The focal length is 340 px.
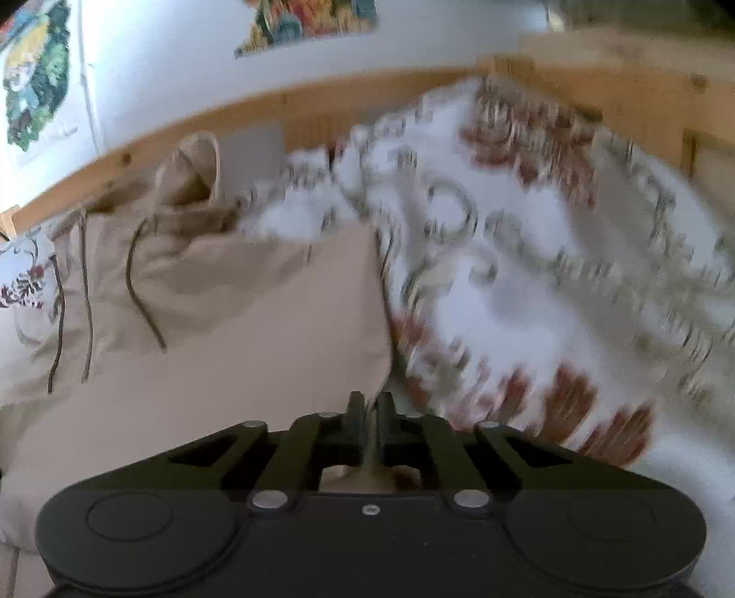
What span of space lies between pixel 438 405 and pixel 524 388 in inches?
1.60

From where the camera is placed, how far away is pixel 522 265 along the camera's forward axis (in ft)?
0.67

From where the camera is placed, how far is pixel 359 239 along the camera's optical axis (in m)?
0.24

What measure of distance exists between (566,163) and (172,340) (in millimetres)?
383

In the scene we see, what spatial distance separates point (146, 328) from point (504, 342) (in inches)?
11.19

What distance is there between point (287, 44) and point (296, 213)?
1.198ft

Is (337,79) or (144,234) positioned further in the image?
(337,79)

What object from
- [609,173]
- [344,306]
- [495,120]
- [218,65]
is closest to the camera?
[344,306]

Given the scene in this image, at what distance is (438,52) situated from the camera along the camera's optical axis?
44.7 cm

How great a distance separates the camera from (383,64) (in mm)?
456

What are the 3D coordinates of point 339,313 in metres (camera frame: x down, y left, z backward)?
(-0.002, 0.019, -0.203)

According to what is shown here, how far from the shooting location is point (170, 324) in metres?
0.26

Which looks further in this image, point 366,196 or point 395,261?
point 366,196

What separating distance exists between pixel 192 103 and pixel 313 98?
0.23 metres

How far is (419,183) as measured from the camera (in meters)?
0.26

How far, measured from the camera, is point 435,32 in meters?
0.42

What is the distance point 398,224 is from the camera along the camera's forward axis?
9.44 inches

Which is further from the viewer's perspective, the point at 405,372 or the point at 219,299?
the point at 219,299

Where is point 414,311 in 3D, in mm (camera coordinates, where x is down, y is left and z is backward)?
(-3, -24, -190)

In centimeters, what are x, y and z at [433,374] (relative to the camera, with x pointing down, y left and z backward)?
(2.8, -3.0, -16.2)

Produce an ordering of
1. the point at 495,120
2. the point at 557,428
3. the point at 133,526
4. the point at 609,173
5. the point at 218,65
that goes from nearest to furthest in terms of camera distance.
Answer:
the point at 133,526, the point at 557,428, the point at 609,173, the point at 495,120, the point at 218,65

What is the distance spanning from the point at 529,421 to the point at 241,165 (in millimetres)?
525

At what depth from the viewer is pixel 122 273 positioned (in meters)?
0.26
